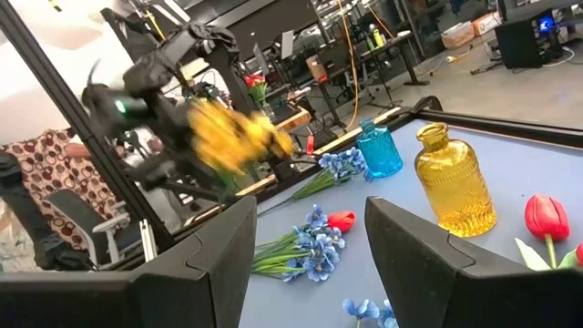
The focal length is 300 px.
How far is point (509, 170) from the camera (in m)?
0.40
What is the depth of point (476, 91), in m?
3.06
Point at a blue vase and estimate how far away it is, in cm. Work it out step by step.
Pixel: (375, 141)
Opposite edges: (364, 120), (390, 174)
Apparent span = sqrt((390 - 364)^2 + (174 - 120)^2) = 60 px
Actual span ≈ 11.2 cm
Distance = focal length * actual span / apparent span = 300 * 11.2 / 60 = 56.0 cm
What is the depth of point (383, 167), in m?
0.55
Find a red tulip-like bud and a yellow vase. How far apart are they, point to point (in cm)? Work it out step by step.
Red tulip-like bud: pixel (341, 220), depth ≈ 45.0 cm
Yellow vase: pixel (446, 160), depth ≈ 31.2 cm
Difference across the image ≈ 12.6 cm
Depth difference = 45.0 - 31.2 = 13.8 cm
Distance = sqrt(difference across the image^2 + depth difference^2) = sqrt(12.6^2 + 13.8^2) = 18.7 cm
